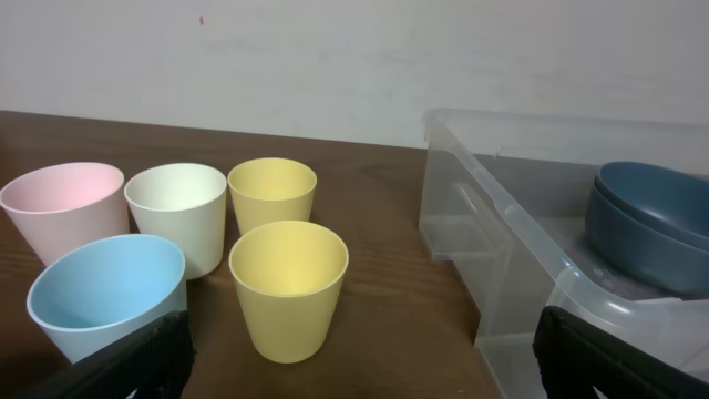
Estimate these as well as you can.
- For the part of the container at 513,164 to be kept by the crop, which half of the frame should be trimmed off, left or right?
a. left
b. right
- a.
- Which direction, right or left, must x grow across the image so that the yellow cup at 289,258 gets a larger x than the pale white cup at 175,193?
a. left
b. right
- b.
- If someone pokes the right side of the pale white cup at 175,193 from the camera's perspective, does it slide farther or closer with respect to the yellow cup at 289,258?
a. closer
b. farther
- b.
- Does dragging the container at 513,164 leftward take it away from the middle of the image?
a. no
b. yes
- a.
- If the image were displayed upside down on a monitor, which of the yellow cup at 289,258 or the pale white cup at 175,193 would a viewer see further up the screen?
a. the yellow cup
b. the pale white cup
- a.
